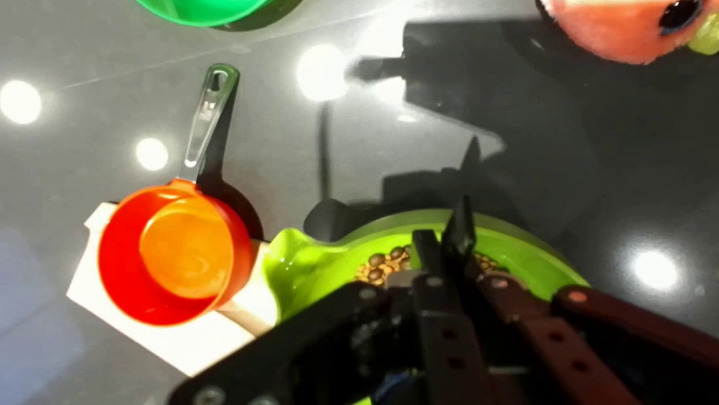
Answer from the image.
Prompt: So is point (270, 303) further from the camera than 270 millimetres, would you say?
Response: Yes.

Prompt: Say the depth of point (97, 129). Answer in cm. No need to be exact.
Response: Roughly 35 centimetres from the viewpoint.

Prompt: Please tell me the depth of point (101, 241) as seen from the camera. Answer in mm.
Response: Point (101, 241) sits about 307 millimetres away.

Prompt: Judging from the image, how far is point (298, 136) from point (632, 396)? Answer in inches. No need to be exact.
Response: Just about 11 inches.

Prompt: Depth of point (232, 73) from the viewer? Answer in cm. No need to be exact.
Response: The depth is 31 centimetres.

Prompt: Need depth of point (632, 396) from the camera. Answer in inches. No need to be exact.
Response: Looks like 3 inches.

